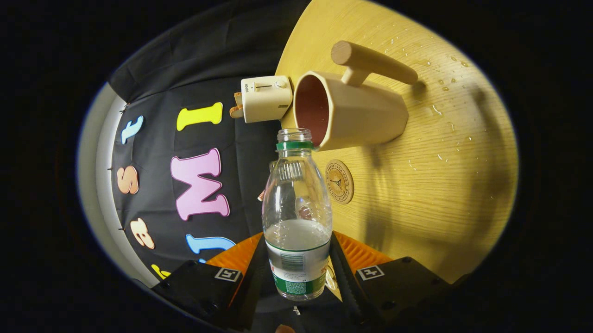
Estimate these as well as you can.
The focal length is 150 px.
<question>Can you tell how far the beige cup at (352, 113) is from the camera? I need it in cm.</question>
<answer>9.2 centimeters.</answer>
<question>Distance of the small cream toaster at (265, 98) relative to the round cork coaster at (339, 181)? I need it in cm.</question>
<answer>approx 31.6 centimeters</answer>
<question>Camera-to-small cream toaster at (265, 98) range? I need it in cm.</question>
<answer>Depth: 36.3 centimeters.</answer>
<question>How far from the camera would you say point (265, 69) is? I need it in cm.</question>
<answer>Its depth is about 71.8 centimeters.</answer>
<question>In this picture, how far from the camera is the round cork coaster at (339, 181)? I need it in cm.</question>
<answer>27.8 centimeters.</answer>
